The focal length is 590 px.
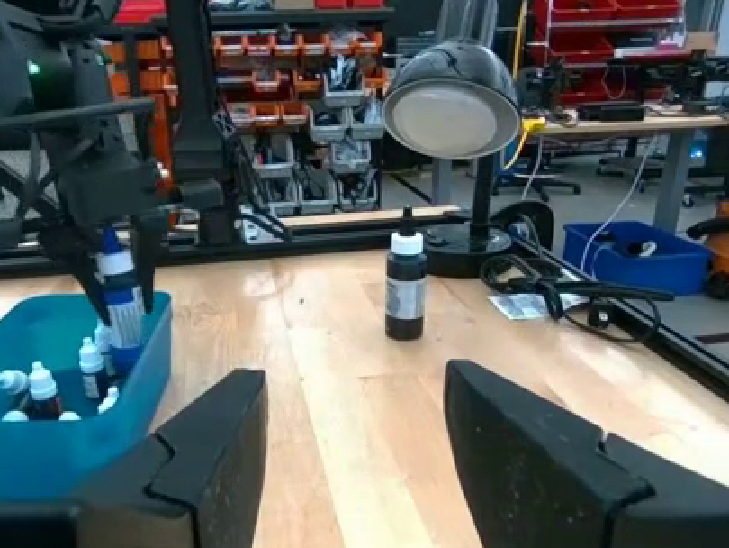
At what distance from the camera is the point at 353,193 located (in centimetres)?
253.7

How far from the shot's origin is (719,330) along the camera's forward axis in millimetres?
2263

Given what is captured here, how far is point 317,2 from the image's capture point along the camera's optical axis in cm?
223.6

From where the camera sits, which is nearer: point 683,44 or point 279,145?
point 279,145

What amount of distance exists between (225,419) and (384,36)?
245.3 cm

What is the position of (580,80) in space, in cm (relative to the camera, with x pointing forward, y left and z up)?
(316.5, -110.7, 100.6)

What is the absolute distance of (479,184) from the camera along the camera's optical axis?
71.6 centimetres

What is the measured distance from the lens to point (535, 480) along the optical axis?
7.5 centimetres

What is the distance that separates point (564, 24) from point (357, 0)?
150.0 centimetres

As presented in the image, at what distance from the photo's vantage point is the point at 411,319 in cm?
53.5

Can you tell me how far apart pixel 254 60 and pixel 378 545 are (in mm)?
2218

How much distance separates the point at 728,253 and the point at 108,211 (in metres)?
2.68

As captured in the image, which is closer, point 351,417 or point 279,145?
point 351,417

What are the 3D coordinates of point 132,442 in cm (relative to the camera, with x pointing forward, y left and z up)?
(34.6, 14.5, -10.5)

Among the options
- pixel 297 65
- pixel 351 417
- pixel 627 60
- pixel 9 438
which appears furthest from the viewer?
pixel 627 60

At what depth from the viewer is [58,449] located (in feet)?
0.98

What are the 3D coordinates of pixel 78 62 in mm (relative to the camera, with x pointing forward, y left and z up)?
(365, 189, 140)

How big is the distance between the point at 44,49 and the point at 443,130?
0.35 m

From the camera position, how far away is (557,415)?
8.2cm

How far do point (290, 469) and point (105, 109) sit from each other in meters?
0.27

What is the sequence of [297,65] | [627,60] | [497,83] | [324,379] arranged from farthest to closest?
[627,60] > [297,65] > [497,83] > [324,379]

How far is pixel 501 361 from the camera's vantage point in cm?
50.9

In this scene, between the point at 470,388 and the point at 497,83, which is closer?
the point at 470,388
